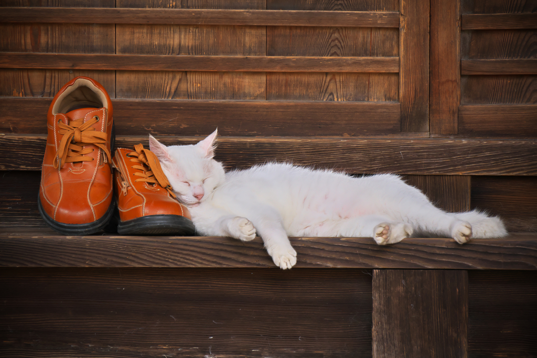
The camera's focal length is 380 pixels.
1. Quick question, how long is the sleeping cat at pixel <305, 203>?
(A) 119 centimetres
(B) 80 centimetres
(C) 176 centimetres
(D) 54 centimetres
D
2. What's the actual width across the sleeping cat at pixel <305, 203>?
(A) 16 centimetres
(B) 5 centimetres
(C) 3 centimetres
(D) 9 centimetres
A
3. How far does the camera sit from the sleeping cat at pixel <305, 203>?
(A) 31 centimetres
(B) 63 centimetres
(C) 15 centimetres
B
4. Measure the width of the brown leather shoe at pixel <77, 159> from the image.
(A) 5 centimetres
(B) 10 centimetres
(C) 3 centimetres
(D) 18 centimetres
B
